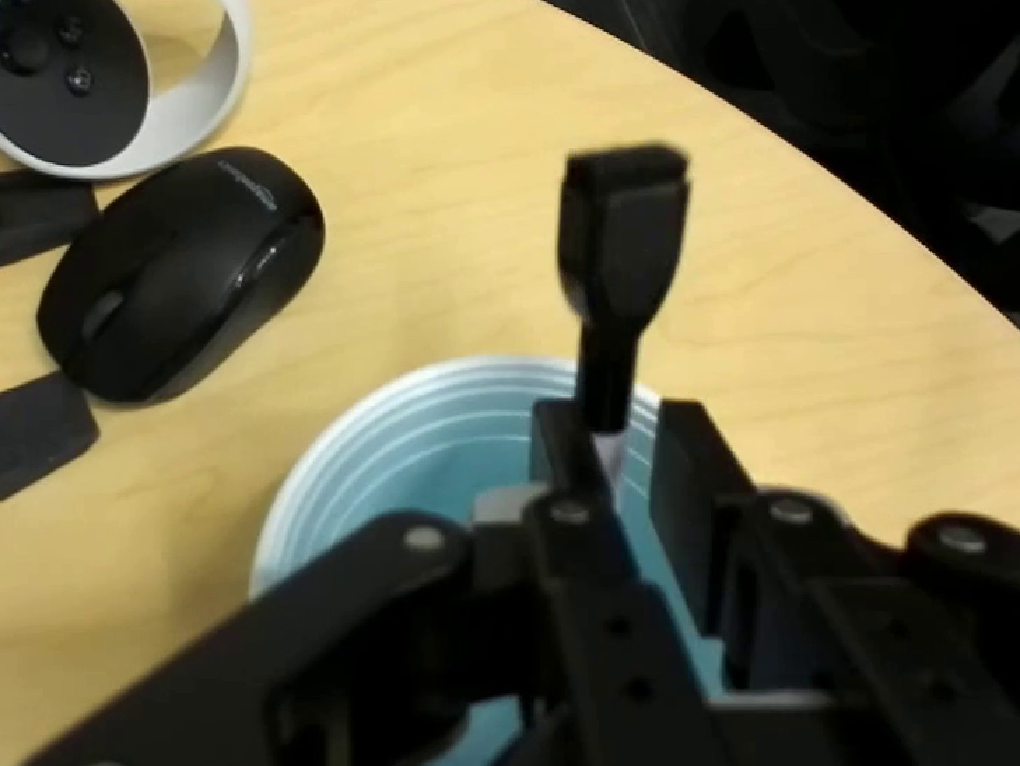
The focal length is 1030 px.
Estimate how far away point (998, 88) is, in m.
0.612
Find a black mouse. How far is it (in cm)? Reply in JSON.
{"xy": [178, 268], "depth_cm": 30.4}
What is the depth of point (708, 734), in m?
0.082
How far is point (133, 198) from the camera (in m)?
0.315
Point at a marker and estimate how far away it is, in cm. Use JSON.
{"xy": [623, 237], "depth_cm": 14.9}
